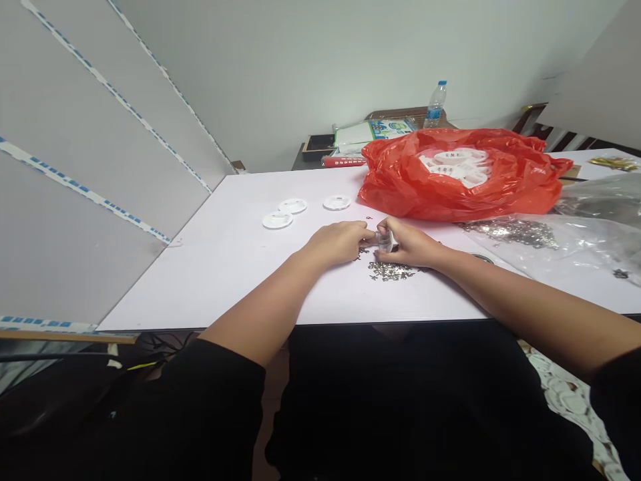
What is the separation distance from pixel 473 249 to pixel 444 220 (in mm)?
94

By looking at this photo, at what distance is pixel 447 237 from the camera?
38.0cm

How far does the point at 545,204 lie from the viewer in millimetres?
344

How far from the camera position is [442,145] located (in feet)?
1.576

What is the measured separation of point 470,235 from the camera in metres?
0.375

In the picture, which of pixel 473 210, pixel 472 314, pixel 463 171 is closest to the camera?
pixel 472 314

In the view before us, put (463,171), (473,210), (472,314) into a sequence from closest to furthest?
(472,314) → (473,210) → (463,171)

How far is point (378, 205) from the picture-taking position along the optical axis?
461 mm

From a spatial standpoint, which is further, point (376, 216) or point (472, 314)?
point (376, 216)

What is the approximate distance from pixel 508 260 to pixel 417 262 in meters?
0.166

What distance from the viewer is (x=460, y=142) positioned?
0.479m

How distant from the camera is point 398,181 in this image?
375 mm

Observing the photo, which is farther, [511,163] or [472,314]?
[511,163]

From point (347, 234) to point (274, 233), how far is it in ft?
0.670

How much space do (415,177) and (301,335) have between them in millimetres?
475

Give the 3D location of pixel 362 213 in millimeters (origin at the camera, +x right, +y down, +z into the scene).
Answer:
(96, -82, 469)

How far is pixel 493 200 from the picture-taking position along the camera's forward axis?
0.296 meters

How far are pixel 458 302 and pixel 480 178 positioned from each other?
0.997ft

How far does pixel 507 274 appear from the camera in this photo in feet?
0.787

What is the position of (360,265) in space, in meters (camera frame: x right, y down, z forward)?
(0.070, 0.058, 0.358)

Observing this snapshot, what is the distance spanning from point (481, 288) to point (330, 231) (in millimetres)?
224

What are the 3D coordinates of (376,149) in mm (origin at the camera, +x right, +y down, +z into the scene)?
(134, -288, 486)

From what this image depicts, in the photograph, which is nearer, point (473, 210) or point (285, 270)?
point (285, 270)
